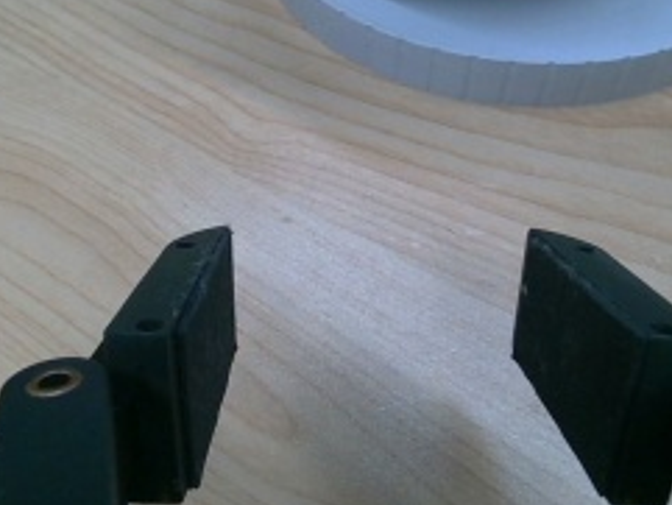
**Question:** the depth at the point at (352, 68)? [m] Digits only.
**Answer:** 0.180

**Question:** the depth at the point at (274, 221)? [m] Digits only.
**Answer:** 0.151

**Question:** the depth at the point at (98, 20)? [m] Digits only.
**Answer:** 0.195

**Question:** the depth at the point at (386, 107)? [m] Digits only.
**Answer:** 0.171

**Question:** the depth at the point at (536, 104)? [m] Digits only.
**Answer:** 0.168

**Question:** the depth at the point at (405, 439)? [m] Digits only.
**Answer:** 0.123

